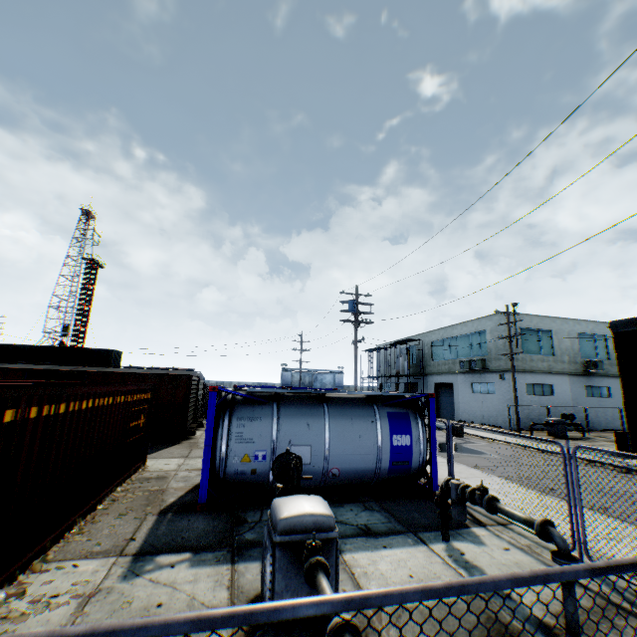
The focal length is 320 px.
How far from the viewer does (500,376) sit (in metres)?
27.5

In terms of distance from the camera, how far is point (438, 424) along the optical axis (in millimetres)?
29562

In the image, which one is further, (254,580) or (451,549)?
(451,549)

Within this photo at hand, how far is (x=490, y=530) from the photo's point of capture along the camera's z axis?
24.2 ft

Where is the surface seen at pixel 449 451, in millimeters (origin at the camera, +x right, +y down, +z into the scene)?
(4016, 4077, 9773)

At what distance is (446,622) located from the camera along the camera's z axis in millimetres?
4379

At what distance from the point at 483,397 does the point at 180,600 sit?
30.3m

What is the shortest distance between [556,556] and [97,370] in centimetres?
1928

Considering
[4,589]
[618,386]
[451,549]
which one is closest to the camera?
[4,589]

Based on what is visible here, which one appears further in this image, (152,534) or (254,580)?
(152,534)

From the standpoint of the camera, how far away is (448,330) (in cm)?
3484

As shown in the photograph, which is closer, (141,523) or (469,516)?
(141,523)

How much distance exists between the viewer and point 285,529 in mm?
4387

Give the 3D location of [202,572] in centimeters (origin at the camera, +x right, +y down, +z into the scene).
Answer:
(-194, 426, 534)

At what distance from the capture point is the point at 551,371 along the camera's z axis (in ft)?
91.5

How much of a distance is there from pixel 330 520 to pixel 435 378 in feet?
115

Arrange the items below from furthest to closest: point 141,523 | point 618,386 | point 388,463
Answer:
point 618,386 > point 388,463 > point 141,523

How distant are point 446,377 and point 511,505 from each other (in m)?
27.1

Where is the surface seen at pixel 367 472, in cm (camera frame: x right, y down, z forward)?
(146, 455, 941)

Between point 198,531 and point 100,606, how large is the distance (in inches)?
95.8

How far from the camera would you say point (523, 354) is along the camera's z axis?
27.5 metres

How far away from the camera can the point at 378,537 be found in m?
6.79

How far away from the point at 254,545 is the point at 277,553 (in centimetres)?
247
